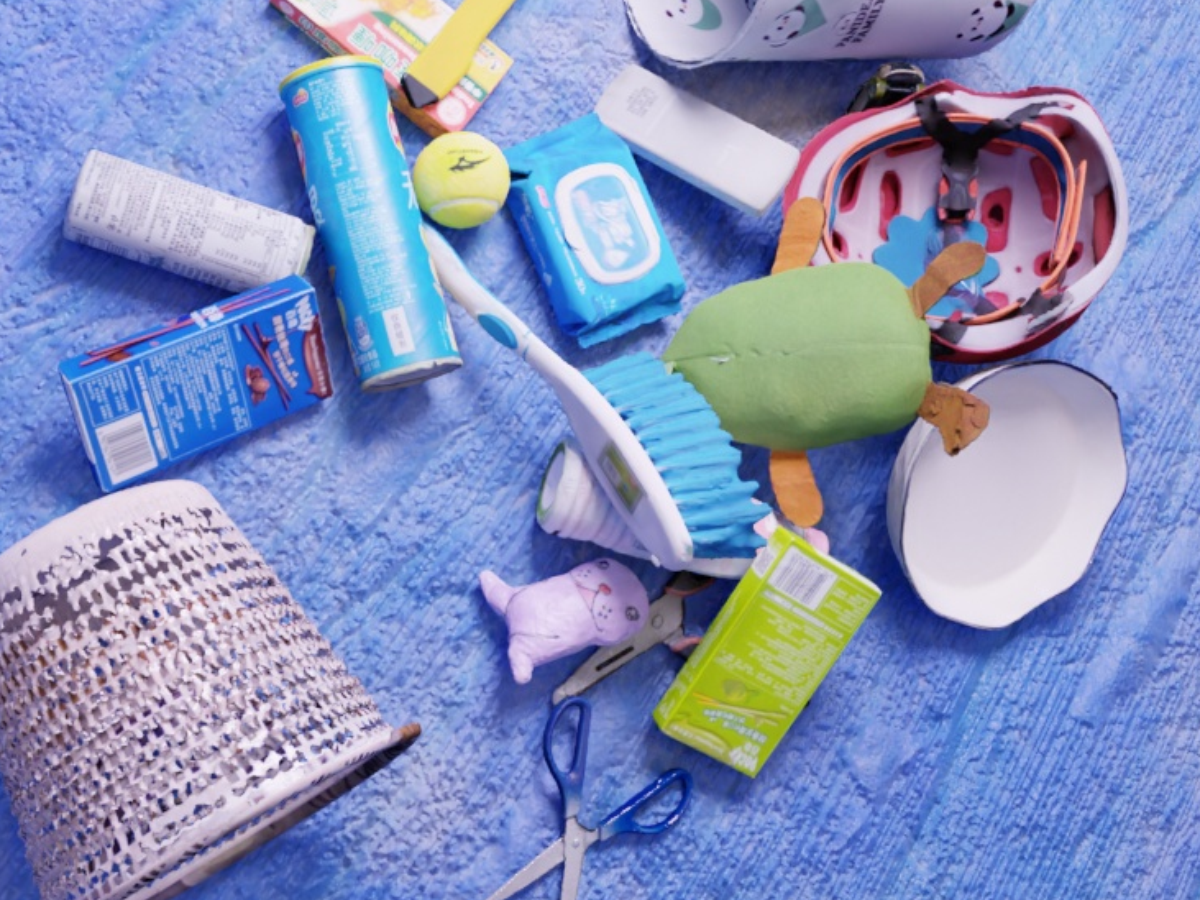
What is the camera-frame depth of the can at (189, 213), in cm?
94.6
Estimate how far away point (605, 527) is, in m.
0.984
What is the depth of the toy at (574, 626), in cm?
98.9
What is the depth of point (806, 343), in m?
0.969
